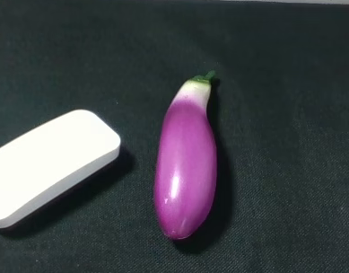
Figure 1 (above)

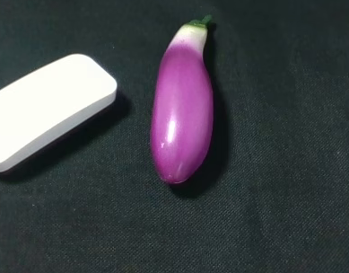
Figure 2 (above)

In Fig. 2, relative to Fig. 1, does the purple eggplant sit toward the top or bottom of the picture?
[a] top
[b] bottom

[a]

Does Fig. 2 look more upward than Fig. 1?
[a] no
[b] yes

[a]

